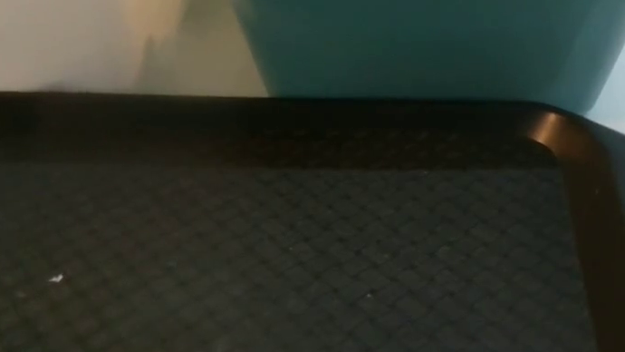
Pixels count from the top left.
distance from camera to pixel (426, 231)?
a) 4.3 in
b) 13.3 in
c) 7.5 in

b)

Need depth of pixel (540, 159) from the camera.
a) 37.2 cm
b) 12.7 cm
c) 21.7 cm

a)

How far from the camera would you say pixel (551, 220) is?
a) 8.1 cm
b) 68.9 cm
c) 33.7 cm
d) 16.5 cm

c)

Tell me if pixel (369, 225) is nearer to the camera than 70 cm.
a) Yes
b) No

a)

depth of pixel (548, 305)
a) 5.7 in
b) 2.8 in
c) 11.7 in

c)

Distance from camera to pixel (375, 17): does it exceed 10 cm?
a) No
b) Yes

b)

